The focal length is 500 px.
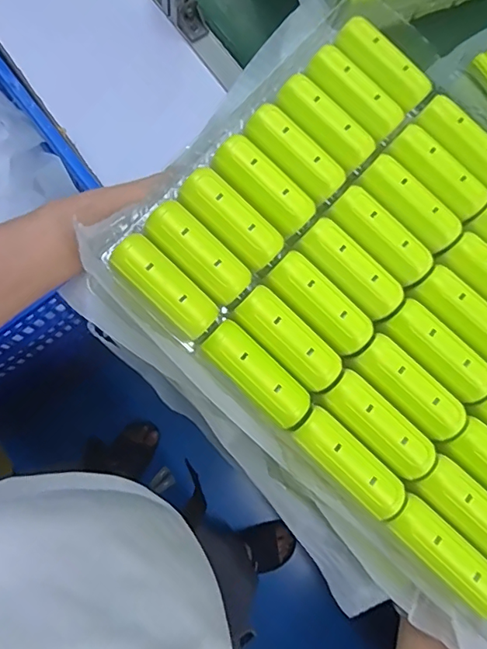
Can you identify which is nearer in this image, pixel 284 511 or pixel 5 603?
pixel 5 603

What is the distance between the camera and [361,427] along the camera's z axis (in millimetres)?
326

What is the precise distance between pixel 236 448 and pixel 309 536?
8.8cm

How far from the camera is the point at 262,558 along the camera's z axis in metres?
1.383

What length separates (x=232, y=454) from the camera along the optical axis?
16.86 inches

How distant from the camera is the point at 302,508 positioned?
425mm

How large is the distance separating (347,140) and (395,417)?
0.607 ft

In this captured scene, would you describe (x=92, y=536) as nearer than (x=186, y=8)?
Yes

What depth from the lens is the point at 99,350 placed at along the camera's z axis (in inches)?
51.59

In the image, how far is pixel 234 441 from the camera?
428 mm

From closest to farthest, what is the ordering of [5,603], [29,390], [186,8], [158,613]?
[5,603], [158,613], [186,8], [29,390]

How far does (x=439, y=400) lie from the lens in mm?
326

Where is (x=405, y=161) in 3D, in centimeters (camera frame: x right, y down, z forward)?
(11.3, -11.4, 33.9)

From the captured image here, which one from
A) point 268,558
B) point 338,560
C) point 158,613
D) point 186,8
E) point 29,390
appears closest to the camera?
point 158,613

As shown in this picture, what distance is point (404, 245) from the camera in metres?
0.332

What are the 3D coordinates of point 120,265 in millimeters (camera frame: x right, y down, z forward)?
(-77, -37, 306)

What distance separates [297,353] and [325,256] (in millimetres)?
66

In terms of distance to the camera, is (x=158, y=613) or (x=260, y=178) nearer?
(x=260, y=178)

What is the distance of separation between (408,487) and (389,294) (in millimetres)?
123

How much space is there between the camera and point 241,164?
313mm

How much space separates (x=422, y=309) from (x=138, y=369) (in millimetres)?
324

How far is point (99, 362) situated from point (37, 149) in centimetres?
72.4

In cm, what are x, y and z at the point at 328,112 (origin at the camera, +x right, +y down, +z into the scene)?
(5.8, -14.5, 32.7)
